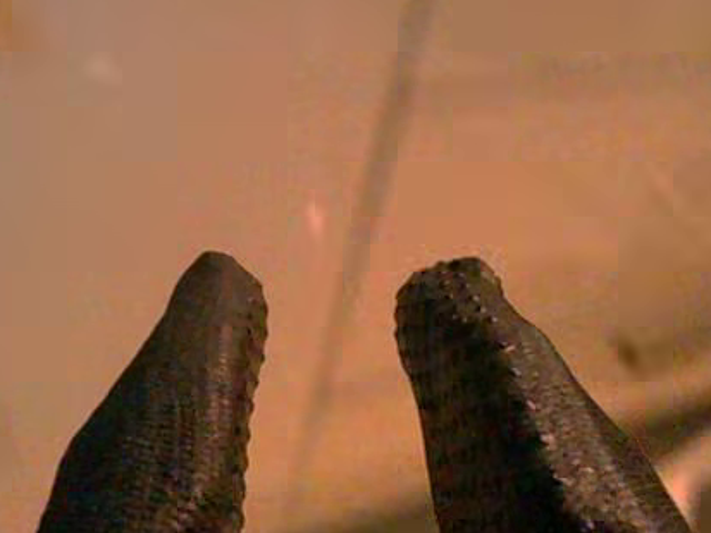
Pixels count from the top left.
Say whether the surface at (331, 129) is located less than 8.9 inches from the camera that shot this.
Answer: No.
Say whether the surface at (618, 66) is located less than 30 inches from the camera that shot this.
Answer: Yes.
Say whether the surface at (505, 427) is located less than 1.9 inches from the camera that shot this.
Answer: No.
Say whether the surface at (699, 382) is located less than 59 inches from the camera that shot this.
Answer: Yes.
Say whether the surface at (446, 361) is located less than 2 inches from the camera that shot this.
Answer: No.
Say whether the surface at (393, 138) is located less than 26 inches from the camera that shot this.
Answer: Yes.
